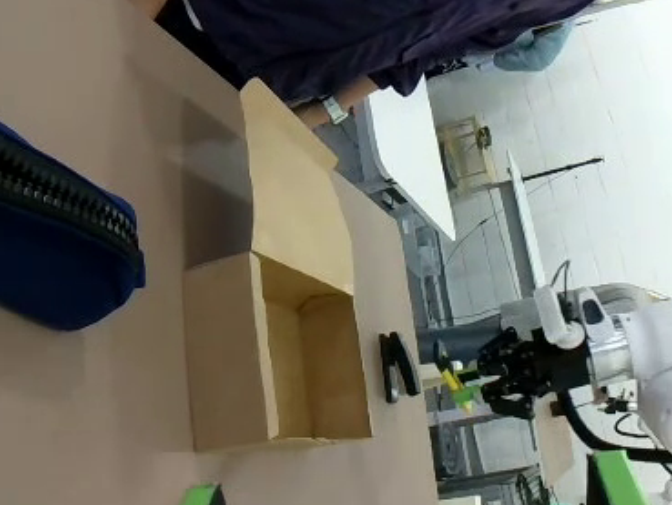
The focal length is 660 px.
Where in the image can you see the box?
(270, 350)

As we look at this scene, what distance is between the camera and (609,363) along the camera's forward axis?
0.752 meters

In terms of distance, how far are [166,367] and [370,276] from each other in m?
0.596

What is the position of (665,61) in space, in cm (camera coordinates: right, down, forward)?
(238.1, -144.4, 429.8)

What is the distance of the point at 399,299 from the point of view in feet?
4.136

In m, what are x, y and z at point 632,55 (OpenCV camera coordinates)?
(2.173, -1.500, 4.433)

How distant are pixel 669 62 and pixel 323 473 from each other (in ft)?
14.965

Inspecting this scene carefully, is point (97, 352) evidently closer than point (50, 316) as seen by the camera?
No

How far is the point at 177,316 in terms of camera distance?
636mm

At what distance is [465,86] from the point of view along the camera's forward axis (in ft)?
16.579

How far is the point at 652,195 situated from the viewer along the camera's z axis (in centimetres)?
412.0

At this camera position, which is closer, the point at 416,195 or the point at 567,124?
the point at 416,195

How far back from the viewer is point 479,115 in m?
4.915

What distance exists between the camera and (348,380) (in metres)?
0.810

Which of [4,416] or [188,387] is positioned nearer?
[4,416]

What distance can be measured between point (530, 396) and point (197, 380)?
0.424 meters

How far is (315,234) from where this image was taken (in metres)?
0.770

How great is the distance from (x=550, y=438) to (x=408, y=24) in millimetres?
2304
